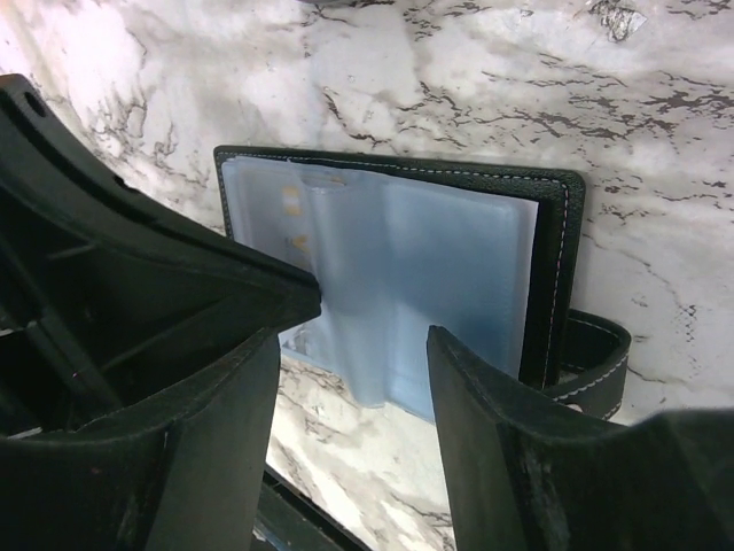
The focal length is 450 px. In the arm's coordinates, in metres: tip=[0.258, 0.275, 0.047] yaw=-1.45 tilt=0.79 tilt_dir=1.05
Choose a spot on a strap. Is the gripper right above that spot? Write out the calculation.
Strap: at (602, 355)
Where the gripper would land: (393, 310)
Offset right in the picture ≈ 0.070 m
Offset up in the picture ≈ 0.006 m, after correcting for the viewing angle (in raw pixels, the point is below the landing spot)
Picture right, in the arm's axes = (cos(yaw), sin(yaw)) = (cos(-1.45), sin(-1.45)) = (0.121, -0.993)
Picture up, in the arm's axes = (-sin(yaw), cos(yaw)) = (0.993, 0.121)
Move = offset right * picture right + offset up * picture up = 0.070 * (0.121, -0.993) + 0.006 * (0.993, 0.121) = (0.014, -0.069) m
Target = tip + move = (0.258, 0.275) + (0.014, -0.069) = (0.272, 0.206) m
Length of the move = sqrt(0.014^2 + (-0.069)^2) = 0.070 m
Lined up (within 0.02 m)? 0.070 >= 0.02, so no
